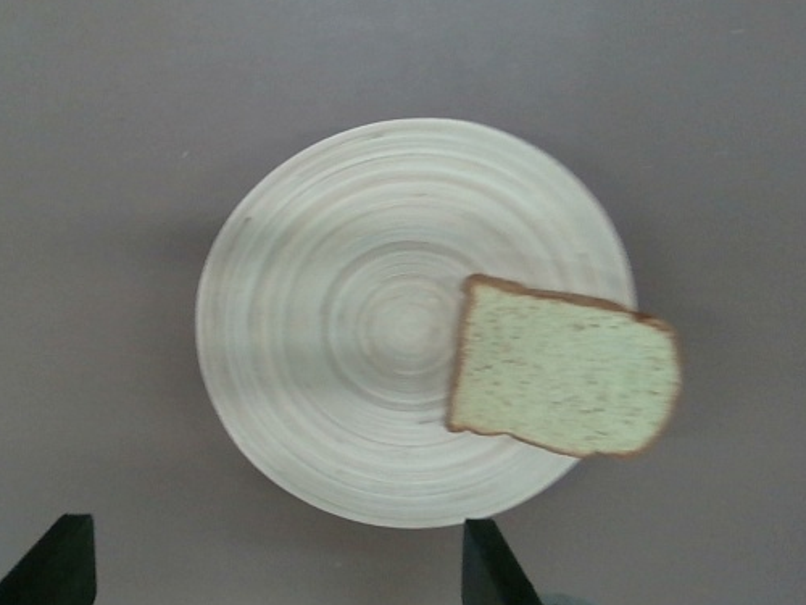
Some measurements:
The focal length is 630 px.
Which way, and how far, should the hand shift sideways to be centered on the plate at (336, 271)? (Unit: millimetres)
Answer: Probably 21 mm right.
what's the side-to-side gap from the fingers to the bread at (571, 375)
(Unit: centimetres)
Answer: Estimate: 17.7 cm right.
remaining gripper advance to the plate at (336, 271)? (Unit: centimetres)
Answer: 28.6 cm ahead.
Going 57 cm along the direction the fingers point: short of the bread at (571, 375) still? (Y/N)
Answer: N
